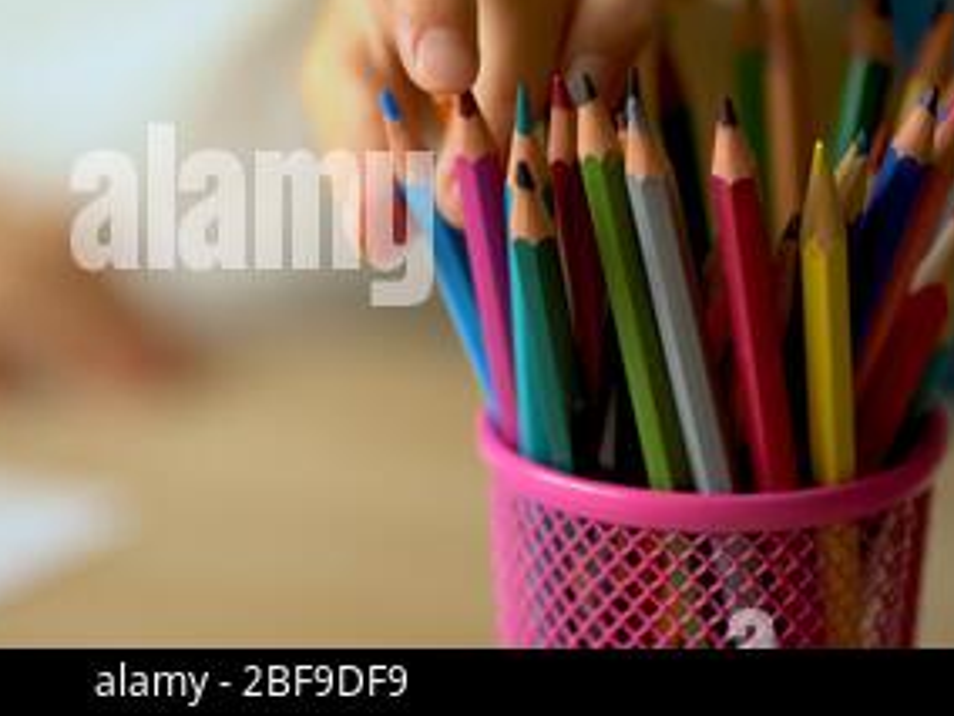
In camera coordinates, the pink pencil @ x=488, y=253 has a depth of 541 mm.
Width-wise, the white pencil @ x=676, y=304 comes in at 6 mm.
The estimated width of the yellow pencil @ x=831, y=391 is 7 mm.
